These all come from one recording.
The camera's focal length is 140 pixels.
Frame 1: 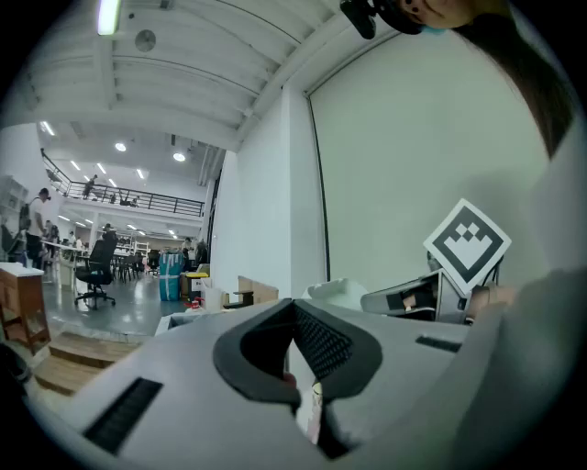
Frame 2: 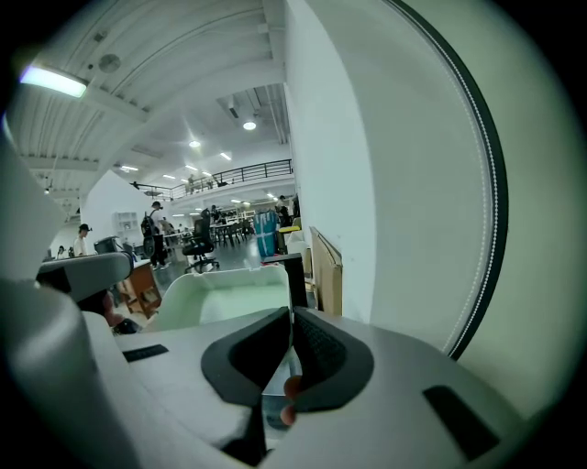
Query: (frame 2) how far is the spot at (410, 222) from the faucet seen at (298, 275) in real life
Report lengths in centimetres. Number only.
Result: 31.4
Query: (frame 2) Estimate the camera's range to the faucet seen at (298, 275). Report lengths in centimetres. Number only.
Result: 36.9
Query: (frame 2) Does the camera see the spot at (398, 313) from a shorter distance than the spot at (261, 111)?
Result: Yes
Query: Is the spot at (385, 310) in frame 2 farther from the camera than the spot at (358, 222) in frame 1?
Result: No
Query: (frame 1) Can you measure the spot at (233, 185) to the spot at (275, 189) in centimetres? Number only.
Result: 120.4
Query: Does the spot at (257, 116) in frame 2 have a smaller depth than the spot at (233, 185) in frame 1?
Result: No
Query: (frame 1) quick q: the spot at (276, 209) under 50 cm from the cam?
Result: No
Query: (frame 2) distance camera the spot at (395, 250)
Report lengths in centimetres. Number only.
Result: 9.4
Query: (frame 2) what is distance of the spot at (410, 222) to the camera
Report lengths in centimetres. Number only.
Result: 9.0
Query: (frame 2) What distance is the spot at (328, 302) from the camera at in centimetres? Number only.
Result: 28.1
